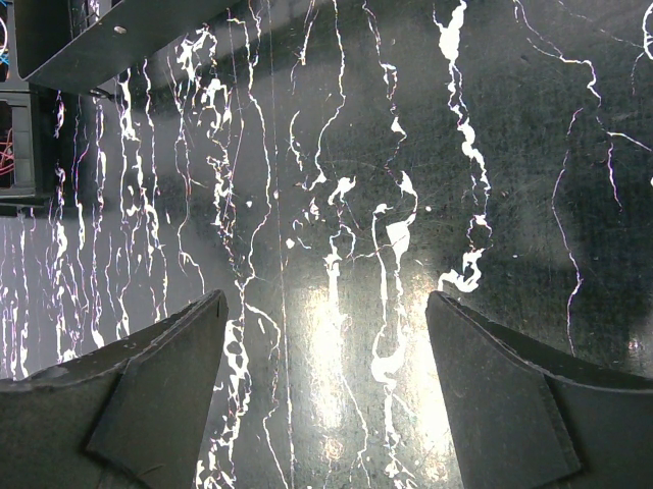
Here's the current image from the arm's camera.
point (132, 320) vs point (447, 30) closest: point (447, 30)
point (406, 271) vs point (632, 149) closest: point (632, 149)
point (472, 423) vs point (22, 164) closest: point (472, 423)
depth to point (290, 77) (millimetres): 271
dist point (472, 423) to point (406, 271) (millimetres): 126
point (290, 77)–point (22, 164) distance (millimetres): 366
